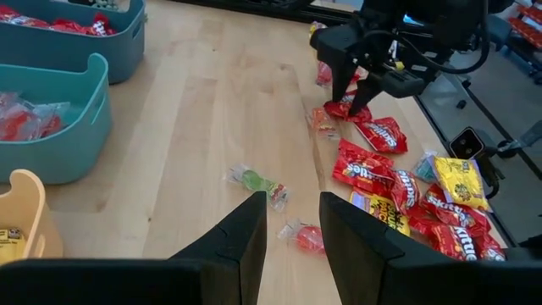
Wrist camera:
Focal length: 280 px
1. To slide the darker teal bin seen at (40,47) toward the centre of the photo, which side of it should I push, right or left?
left
2. If a tag for the gripper must sit beside it facing the yellow candy packet seen at (456,172), should it go on the gripper's left or right side?
right
